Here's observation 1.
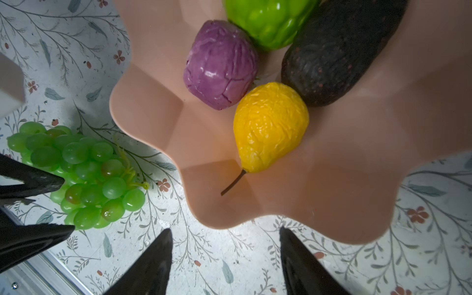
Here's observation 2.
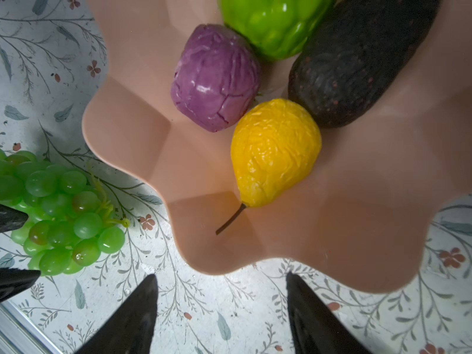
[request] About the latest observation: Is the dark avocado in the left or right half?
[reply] right
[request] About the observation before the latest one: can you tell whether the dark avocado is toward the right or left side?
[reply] right
